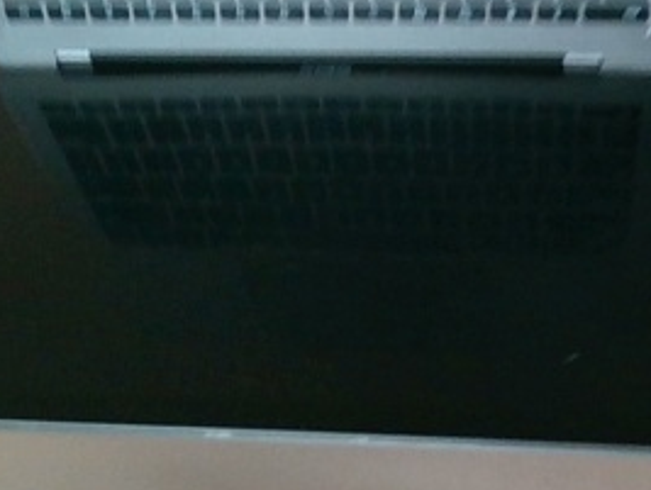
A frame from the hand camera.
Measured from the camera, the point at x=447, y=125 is 363 mm away.
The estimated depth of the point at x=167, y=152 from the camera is 371 mm.
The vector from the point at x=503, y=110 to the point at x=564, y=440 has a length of 170 mm.
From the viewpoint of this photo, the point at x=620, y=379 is 243 mm away.
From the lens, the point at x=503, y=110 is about 366 mm away.
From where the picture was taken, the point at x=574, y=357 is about 253 mm away.
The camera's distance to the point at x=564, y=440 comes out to 231 mm.
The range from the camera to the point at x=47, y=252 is 328 mm.
